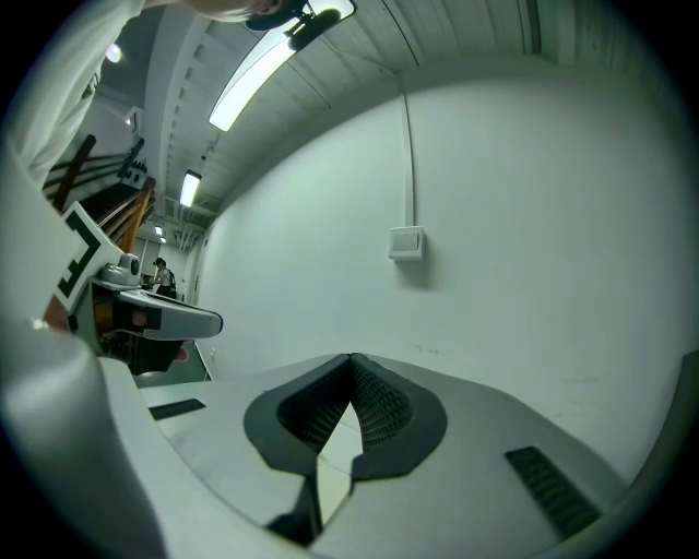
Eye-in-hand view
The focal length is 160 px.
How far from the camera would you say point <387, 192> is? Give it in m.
0.518 m
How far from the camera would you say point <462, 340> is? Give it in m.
0.333 m
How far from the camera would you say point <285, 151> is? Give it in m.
1.131 m
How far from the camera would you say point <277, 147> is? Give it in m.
1.285 m
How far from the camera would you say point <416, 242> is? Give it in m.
0.396 m
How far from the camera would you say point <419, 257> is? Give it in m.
0.391 m
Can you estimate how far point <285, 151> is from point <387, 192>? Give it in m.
1.179 m
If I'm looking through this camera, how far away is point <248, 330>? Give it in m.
0.872 m
